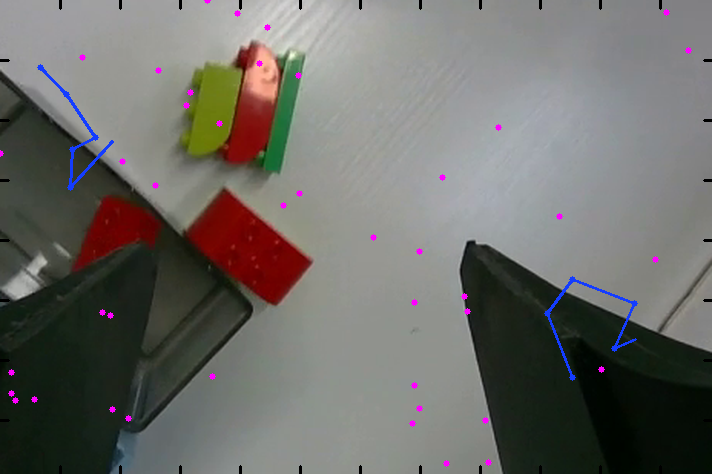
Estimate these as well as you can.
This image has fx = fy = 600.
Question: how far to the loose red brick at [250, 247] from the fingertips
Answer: 15.9 cm

